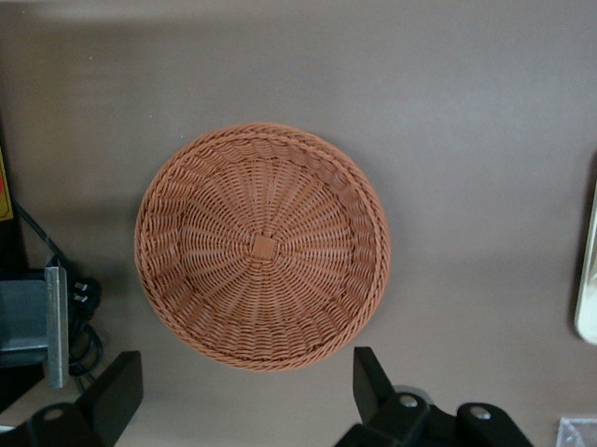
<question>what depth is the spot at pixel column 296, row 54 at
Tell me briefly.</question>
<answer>The estimated depth of the spot at pixel column 296, row 54 from the camera is 41.8cm.</answer>
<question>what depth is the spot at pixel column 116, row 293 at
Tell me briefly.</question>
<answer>The estimated depth of the spot at pixel column 116, row 293 from the camera is 48.7cm.</answer>
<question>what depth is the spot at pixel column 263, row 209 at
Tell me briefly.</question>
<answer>The estimated depth of the spot at pixel column 263, row 209 from the camera is 44.2cm.</answer>
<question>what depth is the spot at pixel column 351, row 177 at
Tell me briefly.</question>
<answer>The estimated depth of the spot at pixel column 351, row 177 from the camera is 38.7cm.</answer>
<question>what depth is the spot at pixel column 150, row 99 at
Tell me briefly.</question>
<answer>The estimated depth of the spot at pixel column 150, row 99 from the camera is 43.4cm.</answer>
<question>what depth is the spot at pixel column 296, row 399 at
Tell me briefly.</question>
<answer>The estimated depth of the spot at pixel column 296, row 399 from the camera is 51.2cm.</answer>
